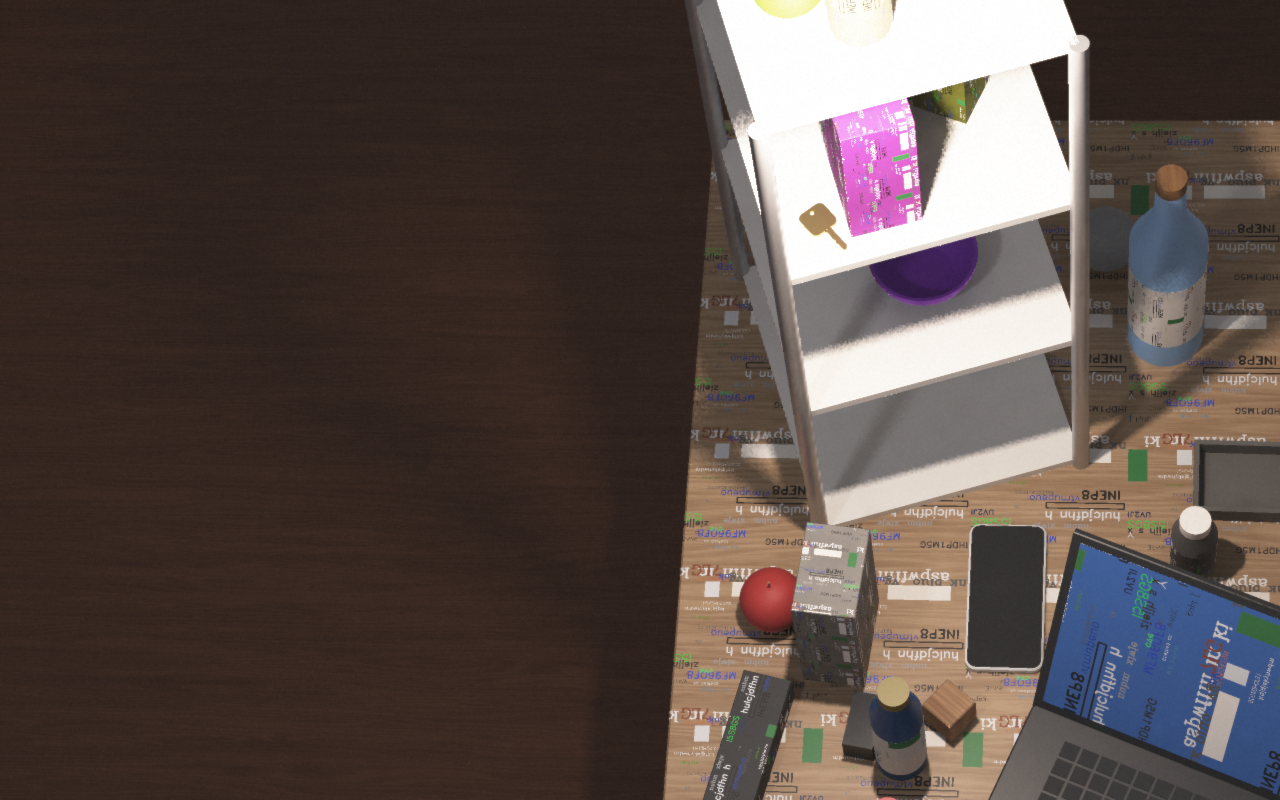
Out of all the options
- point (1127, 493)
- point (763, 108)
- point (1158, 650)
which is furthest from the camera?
point (1127, 493)

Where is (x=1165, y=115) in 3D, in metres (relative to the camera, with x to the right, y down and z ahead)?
(0.706, -0.382, 4.610)

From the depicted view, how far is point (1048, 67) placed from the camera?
466.8cm

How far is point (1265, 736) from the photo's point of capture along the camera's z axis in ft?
10.473

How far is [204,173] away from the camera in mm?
4744

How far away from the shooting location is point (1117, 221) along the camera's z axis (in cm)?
348.2

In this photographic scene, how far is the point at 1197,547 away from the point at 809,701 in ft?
1.323

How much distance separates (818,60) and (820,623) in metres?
0.649

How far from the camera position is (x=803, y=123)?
9.121 feet

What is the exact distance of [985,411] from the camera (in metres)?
3.458

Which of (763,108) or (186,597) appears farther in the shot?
(186,597)

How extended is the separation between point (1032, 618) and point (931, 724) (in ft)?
0.482

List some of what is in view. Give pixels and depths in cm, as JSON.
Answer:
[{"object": "bottle", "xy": [1167, 275], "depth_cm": 330.9}]

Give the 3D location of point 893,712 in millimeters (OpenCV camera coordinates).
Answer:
(235, 289, 3174)

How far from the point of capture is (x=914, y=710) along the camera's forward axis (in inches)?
125.54

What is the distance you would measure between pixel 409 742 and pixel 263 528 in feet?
1.216

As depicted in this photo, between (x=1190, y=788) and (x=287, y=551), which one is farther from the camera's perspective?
(x=287, y=551)

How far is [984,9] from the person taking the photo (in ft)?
9.196
